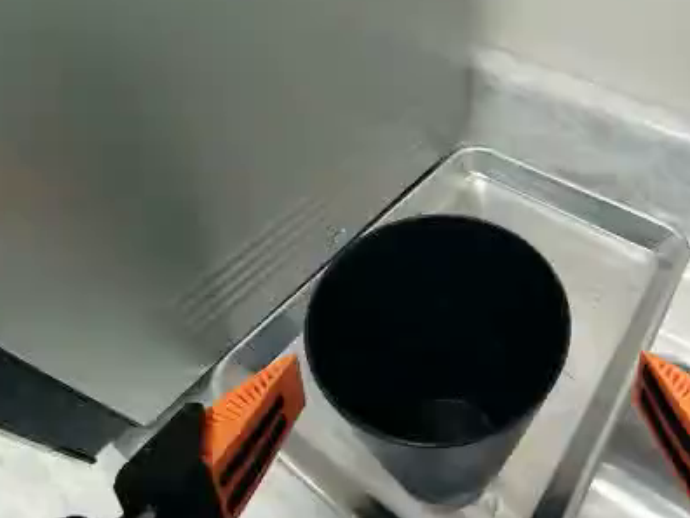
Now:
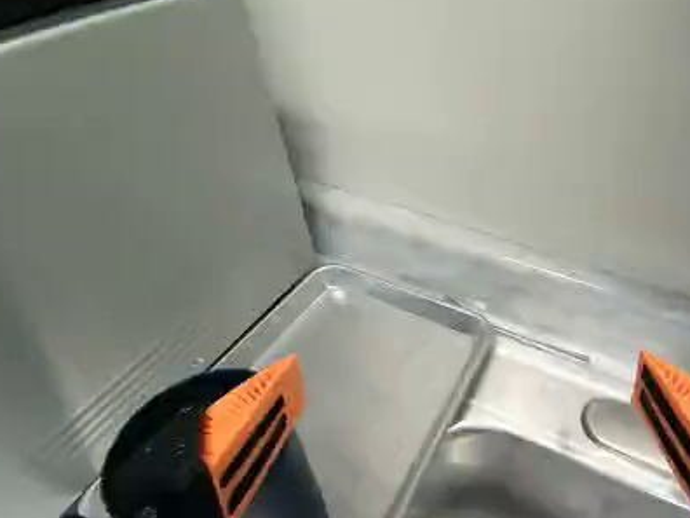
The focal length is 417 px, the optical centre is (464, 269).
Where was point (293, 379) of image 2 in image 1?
moved
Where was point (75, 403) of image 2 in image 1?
[218, 254]
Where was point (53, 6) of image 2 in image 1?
out of view
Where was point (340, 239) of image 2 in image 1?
[491, 117]
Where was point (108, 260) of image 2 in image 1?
[272, 61]
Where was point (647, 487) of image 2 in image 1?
out of view
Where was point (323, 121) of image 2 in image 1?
out of view
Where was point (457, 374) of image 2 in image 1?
[638, 294]
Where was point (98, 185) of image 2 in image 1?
out of view
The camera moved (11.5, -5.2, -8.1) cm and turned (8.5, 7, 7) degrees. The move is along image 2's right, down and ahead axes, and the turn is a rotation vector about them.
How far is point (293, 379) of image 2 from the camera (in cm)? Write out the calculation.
In image 1: it moved, so can't triangulate
Depth by eye ≈ 17.6 cm
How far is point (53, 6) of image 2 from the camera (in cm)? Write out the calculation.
In image 1: out of view, so can't triangulate
Depth by eye ≈ 24.0 cm
